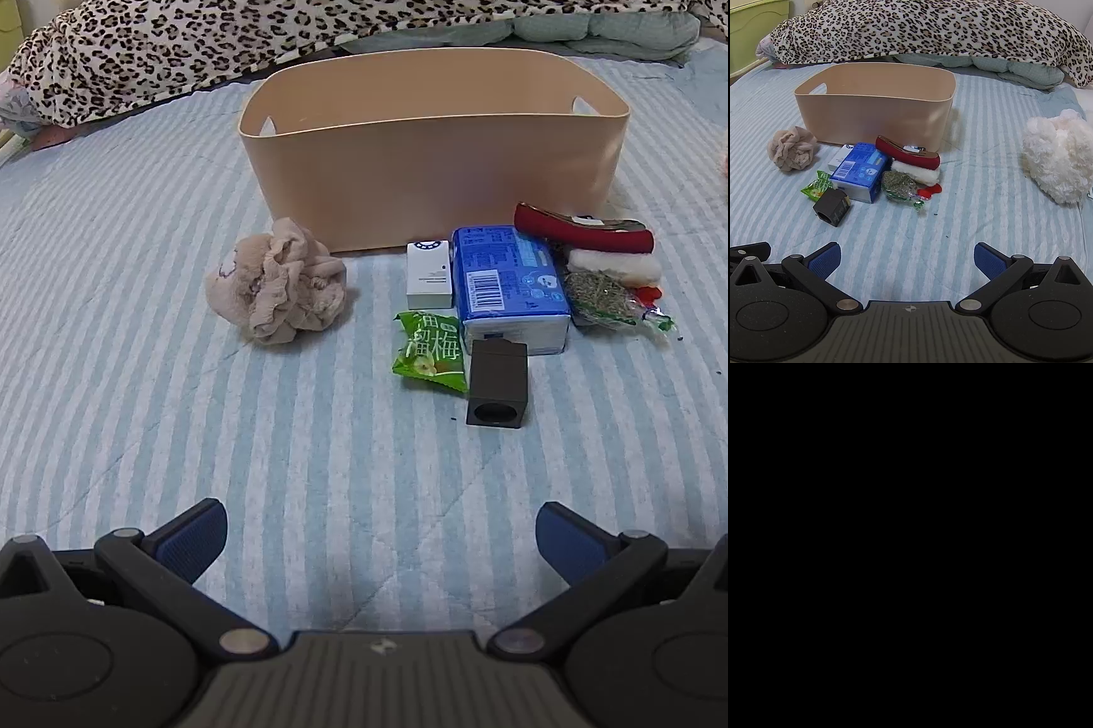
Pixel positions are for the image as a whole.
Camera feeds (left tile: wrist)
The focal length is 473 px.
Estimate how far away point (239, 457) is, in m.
0.28
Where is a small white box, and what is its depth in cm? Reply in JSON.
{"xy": [429, 273], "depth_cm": 32.6}
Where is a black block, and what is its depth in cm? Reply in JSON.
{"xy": [500, 384], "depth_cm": 25.3}
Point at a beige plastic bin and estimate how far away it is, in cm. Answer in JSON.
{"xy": [433, 163], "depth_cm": 29.2}
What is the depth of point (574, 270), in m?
0.30
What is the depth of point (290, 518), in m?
0.25
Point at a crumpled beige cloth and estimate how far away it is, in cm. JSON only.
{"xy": [274, 290], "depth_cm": 27.4}
